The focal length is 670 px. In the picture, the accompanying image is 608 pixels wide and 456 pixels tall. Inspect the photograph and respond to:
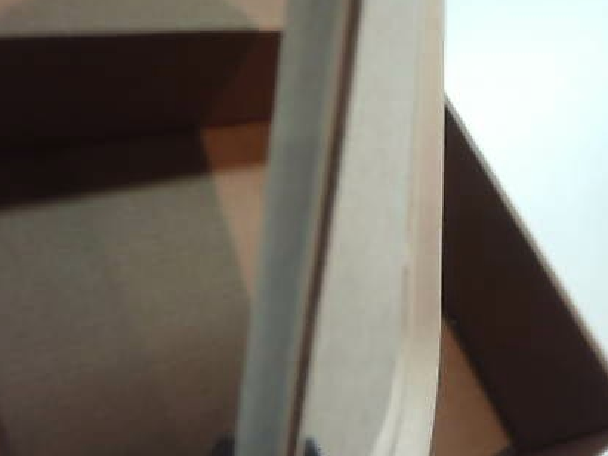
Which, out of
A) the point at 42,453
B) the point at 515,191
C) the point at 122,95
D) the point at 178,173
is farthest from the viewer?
the point at 515,191

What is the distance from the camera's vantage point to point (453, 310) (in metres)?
0.305

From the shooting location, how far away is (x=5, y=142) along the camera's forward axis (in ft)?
0.802

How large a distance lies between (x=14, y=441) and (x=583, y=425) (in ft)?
0.671

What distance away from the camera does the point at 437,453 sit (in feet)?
0.896

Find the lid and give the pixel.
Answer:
[357, 212]

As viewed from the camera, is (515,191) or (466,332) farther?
(515,191)

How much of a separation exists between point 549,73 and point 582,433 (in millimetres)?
281

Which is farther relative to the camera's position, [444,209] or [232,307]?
[444,209]

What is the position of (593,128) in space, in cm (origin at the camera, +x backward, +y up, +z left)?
(-45.5, 6.9, -20.0)

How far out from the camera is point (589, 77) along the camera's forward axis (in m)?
0.486

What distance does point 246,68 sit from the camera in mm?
270

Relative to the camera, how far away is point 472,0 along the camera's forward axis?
18.12 inches

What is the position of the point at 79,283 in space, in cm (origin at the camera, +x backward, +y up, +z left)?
(-24.1, -1.9, 7.9)

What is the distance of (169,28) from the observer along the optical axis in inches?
9.10

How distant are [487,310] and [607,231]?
0.161m

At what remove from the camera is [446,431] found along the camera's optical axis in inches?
11.03

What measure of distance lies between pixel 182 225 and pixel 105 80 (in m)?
0.064

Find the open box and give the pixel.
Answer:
(533, 342)
